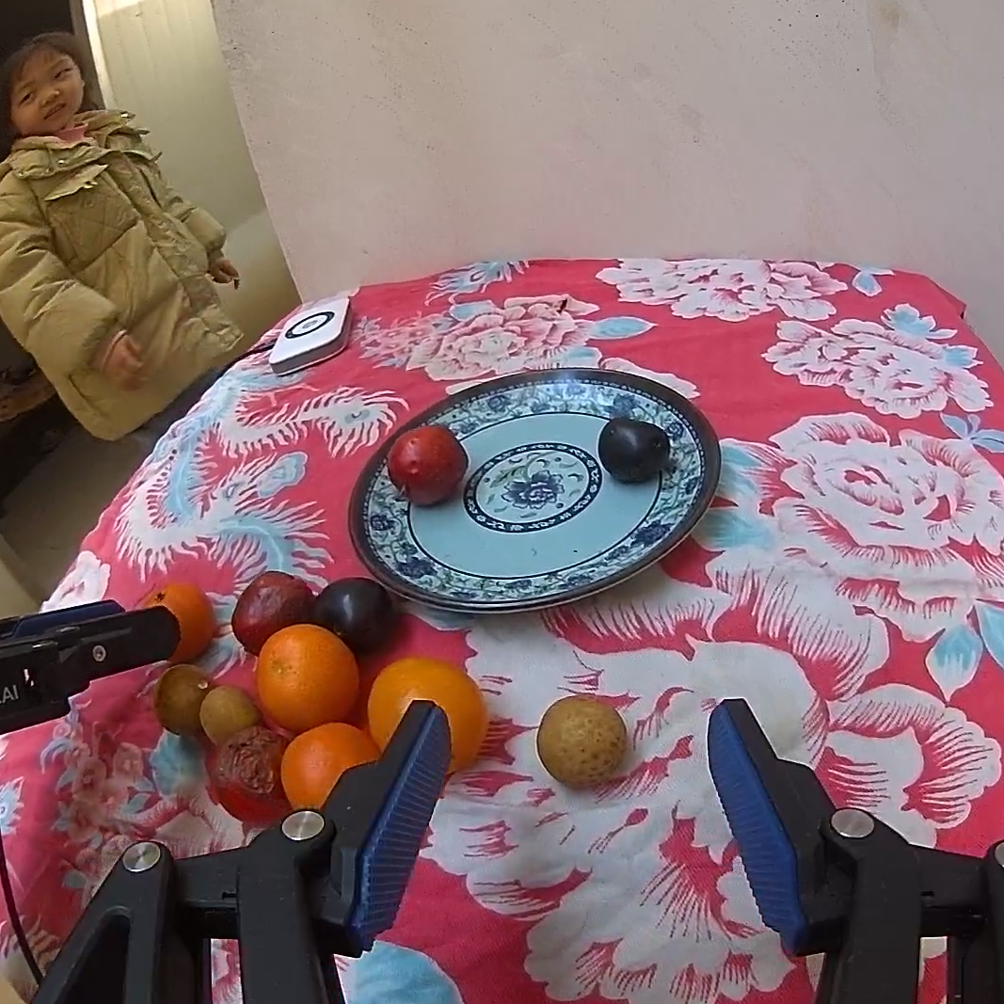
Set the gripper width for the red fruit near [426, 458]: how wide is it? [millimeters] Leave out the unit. 30
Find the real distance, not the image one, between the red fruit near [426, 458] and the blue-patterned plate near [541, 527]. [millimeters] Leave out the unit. 52
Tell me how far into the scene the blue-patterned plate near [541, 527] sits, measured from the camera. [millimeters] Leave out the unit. 214
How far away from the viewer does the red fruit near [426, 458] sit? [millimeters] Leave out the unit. 215
